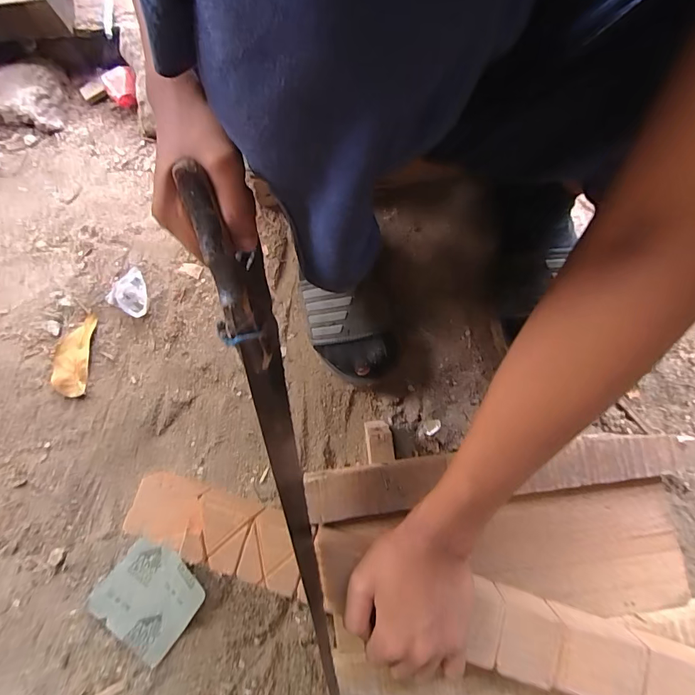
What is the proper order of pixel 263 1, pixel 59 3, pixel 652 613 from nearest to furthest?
pixel 263 1, pixel 652 613, pixel 59 3

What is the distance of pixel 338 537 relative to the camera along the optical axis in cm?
34.3

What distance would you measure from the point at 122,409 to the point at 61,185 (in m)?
0.34

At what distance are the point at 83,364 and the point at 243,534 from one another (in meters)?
0.33

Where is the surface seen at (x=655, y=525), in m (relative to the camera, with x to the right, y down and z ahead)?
(0.290, 0.168, 0.359)

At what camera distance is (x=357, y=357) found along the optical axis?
442mm

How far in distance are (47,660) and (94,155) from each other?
0.66 metres

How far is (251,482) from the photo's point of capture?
483 millimetres

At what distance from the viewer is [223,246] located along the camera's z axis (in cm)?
25.3

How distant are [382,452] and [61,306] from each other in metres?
0.46

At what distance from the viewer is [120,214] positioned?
52.6 cm

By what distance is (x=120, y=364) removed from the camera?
0.50m

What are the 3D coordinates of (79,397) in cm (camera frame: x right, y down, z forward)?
(-34.6, 6.5, 49.1)

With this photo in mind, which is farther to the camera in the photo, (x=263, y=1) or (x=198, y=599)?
(x=198, y=599)

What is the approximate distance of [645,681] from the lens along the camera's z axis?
29.0 cm

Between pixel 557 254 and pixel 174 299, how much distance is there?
1.574ft

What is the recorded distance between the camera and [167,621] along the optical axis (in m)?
0.46

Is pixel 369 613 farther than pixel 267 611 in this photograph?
No

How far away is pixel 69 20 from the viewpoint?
0.52 meters

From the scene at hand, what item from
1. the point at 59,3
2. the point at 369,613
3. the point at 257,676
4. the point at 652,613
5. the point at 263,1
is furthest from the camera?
the point at 59,3

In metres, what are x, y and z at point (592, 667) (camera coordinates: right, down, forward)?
(0.189, 0.246, 0.293)

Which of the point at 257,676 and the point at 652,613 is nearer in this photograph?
the point at 652,613

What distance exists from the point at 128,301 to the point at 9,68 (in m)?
0.39
